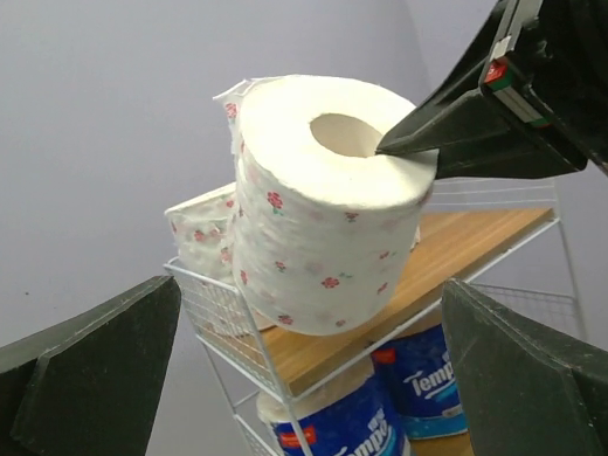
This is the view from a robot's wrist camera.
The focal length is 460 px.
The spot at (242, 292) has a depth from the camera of 29.3 cm.
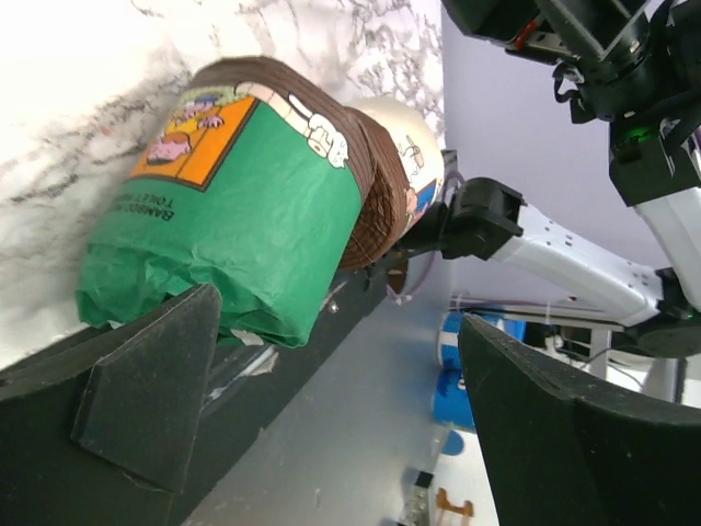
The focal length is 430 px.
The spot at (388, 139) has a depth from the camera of 29.6 cm.
